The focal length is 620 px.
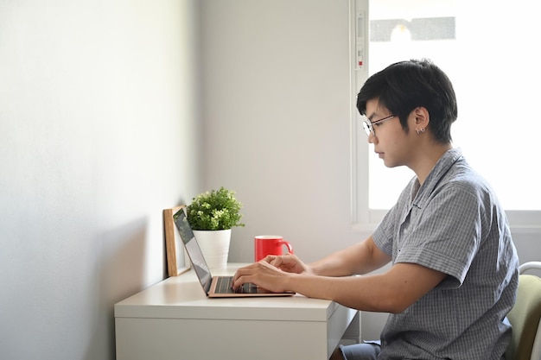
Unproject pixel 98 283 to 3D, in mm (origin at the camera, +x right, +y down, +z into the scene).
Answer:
(-428, 259, 1560)

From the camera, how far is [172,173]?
82.8 inches

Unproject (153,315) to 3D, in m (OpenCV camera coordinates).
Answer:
(-0.30, 0.34, 1.58)

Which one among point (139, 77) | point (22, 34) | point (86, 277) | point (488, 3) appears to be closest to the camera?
point (22, 34)

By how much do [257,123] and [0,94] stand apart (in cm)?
137

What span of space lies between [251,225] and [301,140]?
1.28 feet

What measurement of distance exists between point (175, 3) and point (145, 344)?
1176mm

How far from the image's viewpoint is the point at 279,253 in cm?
207

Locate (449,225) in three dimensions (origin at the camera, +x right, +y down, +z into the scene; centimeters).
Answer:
(40, 10, 138)

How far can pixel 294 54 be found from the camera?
241 centimetres

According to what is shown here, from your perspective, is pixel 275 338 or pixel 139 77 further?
pixel 139 77

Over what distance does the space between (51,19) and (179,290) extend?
0.82m

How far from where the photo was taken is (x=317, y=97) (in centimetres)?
240

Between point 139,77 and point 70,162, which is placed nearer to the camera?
point 70,162

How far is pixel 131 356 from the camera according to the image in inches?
62.9

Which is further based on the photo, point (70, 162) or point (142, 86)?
point (142, 86)

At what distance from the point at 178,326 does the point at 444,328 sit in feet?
2.13

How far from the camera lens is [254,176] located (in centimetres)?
246

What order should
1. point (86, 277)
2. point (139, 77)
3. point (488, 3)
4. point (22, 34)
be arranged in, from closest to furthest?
point (22, 34) < point (86, 277) < point (139, 77) < point (488, 3)

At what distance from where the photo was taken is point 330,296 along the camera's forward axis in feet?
5.07

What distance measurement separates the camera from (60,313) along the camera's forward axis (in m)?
1.38

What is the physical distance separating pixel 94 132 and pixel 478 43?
153 centimetres

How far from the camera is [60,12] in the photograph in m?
1.38
